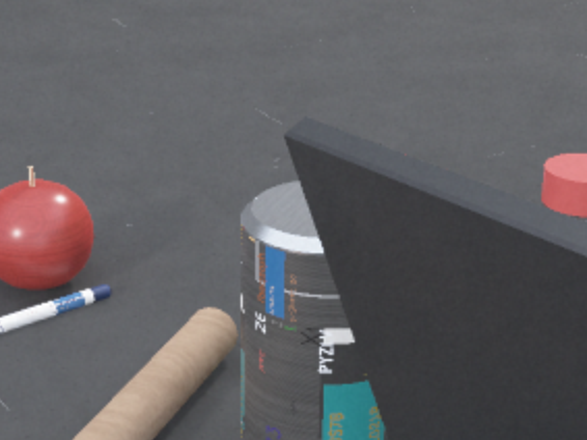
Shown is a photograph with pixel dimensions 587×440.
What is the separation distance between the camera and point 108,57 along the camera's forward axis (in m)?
1.116

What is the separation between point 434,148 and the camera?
91.7 cm

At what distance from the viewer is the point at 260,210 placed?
1.639ft

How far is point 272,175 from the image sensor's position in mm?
870
